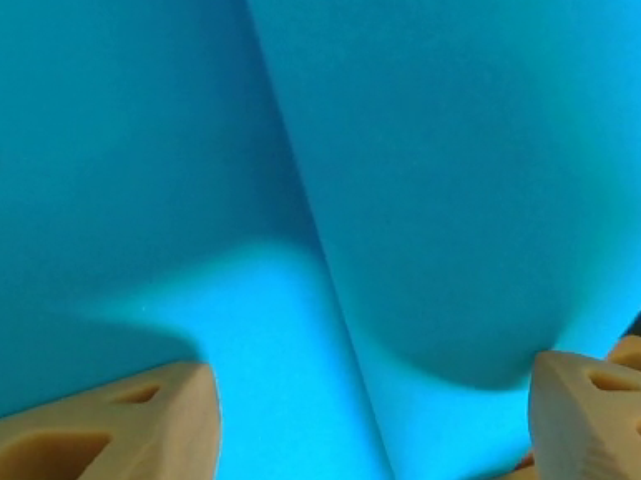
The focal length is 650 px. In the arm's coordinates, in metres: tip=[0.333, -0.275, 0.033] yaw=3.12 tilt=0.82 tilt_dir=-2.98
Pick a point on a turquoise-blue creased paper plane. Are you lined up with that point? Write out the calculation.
Turquoise-blue creased paper plane: at (495, 125)
Going straight down, the gripper lands at: (297, 339)
Gap right in the picture: about 0.018 m
Gap up in the picture: about 0.036 m
Picture right, in the arm's axes = (cos(yaw), sin(yaw)) = (cos(3.12), sin(3.12)) = (-1.000, 0.022)
Picture up, in the arm's axes = (-sin(yaw), cos(yaw)) = (-0.022, -1.000)
Move = gap right * picture right + gap up * picture up = 0.018 * (-1.000, 0.022) + 0.036 * (-0.022, -1.000) = (-0.019, -0.036) m
New position = tip + move = (0.333, -0.275) + (-0.019, -0.036) = (0.314, -0.311) m
Distance to move = sqrt((-0.019)^2 + (-0.036)^2) = 0.041 m
Lined up (within 0.02 m)? 0.041 >= 0.02, so no
